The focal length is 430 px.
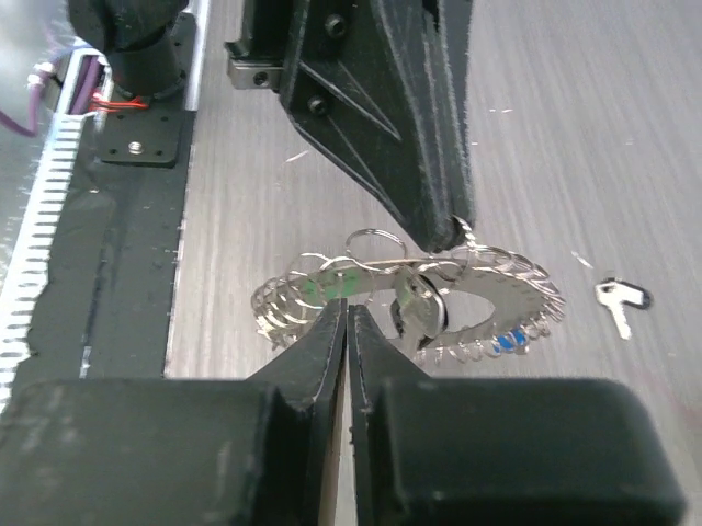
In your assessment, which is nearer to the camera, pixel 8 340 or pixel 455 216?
pixel 455 216

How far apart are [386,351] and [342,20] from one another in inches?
4.29

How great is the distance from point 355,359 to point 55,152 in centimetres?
41.3

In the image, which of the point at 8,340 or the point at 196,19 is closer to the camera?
the point at 8,340

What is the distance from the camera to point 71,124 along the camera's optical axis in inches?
15.68

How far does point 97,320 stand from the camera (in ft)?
1.087

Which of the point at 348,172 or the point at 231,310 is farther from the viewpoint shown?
the point at 231,310

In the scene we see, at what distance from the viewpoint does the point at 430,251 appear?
0.474 feet

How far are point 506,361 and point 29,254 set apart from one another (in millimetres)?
402

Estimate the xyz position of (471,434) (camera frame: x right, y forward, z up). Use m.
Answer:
(0.009, 0.032, -0.013)

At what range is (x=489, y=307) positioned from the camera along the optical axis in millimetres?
375

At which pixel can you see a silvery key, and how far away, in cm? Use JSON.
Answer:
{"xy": [421, 312], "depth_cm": 16.1}

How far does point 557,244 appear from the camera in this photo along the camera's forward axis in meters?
0.411

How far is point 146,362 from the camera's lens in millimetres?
324

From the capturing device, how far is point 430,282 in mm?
156

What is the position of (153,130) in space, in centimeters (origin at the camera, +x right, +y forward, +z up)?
(-18.7, 39.9, 12.3)

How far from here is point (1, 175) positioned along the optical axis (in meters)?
0.369

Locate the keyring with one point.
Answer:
(483, 274)

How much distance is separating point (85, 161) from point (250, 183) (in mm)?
149
